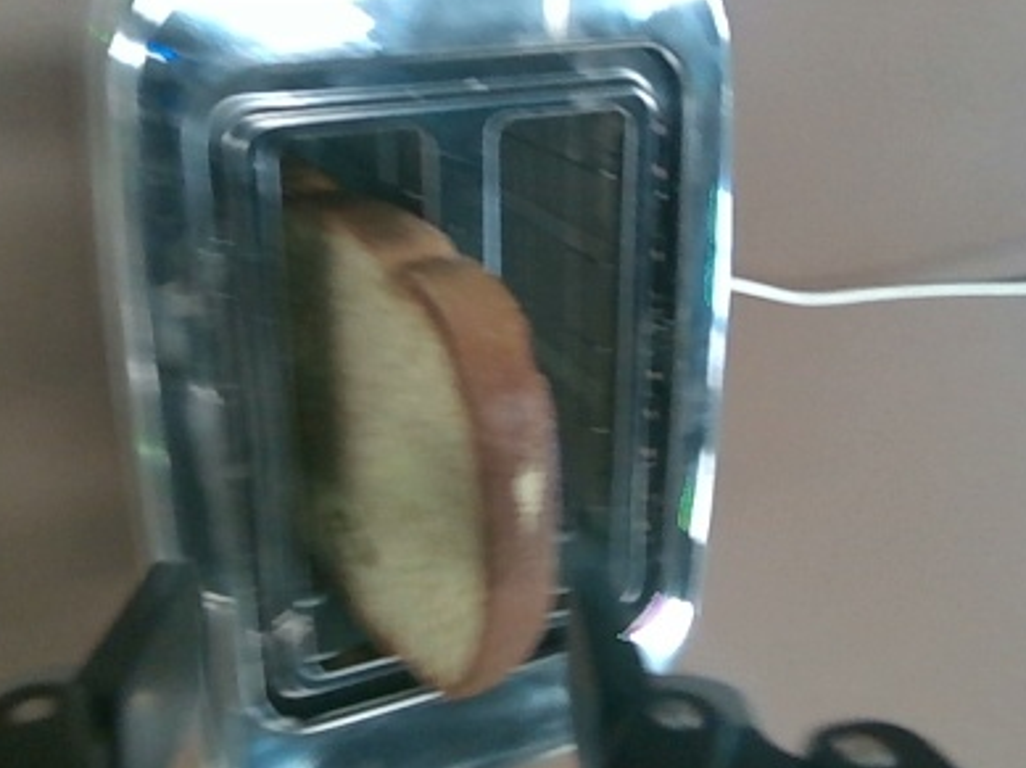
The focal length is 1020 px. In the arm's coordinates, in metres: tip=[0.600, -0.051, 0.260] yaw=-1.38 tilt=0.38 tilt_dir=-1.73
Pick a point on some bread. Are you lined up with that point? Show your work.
Bread: pixel (410, 439)
Going straight down, the gripper lands at: (279, 415)
Offset right in the picture ≈ 0.022 m
Offset up in the picture ≈ 0.004 m
Picture right, in the arm's axes = (cos(yaw), sin(yaw)) = (cos(-1.38), sin(-1.38)) = (0.190, -0.982)
Picture up, in the arm's axes = (-sin(yaw), cos(yaw)) = (0.982, 0.190)
Move = offset right × picture right + offset up × picture up = 0.022 × (0.190, -0.982) + 0.004 × (0.982, 0.190) = (0.008, -0.021) m
Goal = tip + move = (0.600, -0.051) + (0.008, -0.021) = (0.608, -0.072) m
Length of the move = √(0.008² + (-0.021)²) = 0.022 m
Lined up (within 0.02 m)? 0.022 ≥ 0.02, so no
